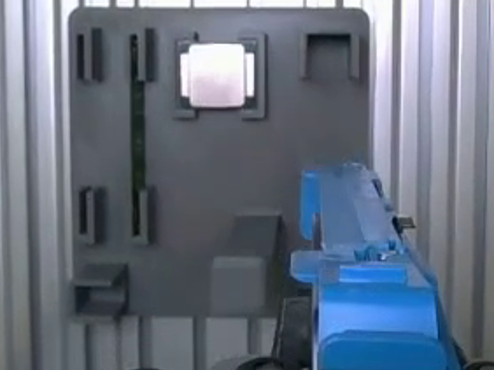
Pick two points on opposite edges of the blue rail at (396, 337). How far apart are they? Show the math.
Actual span ~ 2.1 cm
Opposite edges: (314, 351), (447, 330)
Apparent span = sqrt((447 - 314)**2 + (351 - 330)**2) = 135 px
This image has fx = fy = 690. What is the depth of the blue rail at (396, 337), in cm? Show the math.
Distance from the camera = focal length * actual span / apparent span = 690 * 2.1 / 135 = 10.7 cm
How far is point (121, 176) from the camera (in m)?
0.476
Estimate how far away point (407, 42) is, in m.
0.477
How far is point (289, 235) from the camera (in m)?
0.477
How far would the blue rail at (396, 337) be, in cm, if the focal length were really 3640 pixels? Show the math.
Distance from the camera = focal length * actual span / apparent span = 3640 * 2.1 / 135 = 56.6 cm
